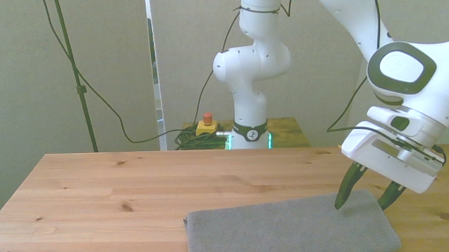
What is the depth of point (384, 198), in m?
0.688
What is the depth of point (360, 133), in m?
0.618
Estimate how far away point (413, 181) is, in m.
0.662
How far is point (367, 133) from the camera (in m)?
0.607
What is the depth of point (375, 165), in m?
0.640
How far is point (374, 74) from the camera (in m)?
0.630
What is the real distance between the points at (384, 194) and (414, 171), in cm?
6.9
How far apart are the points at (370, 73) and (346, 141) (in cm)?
13.3
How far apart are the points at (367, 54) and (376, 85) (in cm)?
14.8
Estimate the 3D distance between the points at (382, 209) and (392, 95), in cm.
22.2
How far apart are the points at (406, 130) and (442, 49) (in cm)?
14.7
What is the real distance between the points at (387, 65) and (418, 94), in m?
0.072
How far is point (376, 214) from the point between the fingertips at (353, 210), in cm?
4.5
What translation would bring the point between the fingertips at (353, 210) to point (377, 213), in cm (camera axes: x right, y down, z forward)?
4.7, 0.5, -0.5
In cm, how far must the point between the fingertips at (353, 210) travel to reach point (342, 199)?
4.9
